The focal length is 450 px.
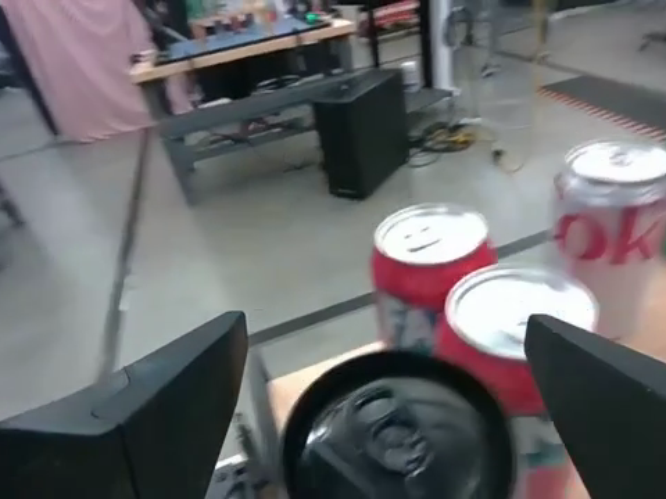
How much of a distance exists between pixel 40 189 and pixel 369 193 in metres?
2.712

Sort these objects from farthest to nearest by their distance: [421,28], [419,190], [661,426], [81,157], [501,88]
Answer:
[81,157] > [501,88] > [421,28] > [419,190] > [661,426]

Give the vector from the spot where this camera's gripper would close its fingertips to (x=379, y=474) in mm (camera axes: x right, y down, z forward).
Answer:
(-4, 27, -16)

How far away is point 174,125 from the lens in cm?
264.2

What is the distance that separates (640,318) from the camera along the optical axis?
296 millimetres

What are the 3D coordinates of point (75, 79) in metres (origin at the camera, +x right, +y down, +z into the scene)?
(-2.278, -1.506, 4.029)

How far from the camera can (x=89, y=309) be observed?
7.053 feet

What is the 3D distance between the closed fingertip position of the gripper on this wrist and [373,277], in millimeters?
121

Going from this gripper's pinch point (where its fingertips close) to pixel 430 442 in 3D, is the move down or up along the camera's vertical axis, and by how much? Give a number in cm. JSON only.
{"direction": "down", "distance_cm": 2.2}

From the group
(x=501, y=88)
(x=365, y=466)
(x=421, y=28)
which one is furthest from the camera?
(x=501, y=88)

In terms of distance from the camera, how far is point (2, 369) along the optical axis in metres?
1.915

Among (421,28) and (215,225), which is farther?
(421,28)

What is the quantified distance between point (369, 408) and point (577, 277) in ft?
0.731

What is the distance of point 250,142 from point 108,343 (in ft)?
5.031

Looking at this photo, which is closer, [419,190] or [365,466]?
[365,466]

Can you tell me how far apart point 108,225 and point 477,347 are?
10.053 feet

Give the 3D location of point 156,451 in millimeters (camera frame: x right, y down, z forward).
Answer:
(-26, 30, 67)

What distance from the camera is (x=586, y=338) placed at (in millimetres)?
87

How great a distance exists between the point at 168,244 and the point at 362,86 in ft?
4.480

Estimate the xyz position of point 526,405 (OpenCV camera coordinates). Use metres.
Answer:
(0.069, 0.056, 0.158)

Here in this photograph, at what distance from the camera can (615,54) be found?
366.5 centimetres

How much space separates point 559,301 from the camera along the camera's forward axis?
17.3 cm

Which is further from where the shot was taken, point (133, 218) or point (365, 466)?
point (133, 218)

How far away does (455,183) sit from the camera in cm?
248.5

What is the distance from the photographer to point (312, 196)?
2.668 meters

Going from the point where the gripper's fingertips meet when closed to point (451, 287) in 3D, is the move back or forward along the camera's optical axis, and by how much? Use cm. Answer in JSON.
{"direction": "forward", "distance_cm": 9.9}

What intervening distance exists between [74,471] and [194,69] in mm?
2808
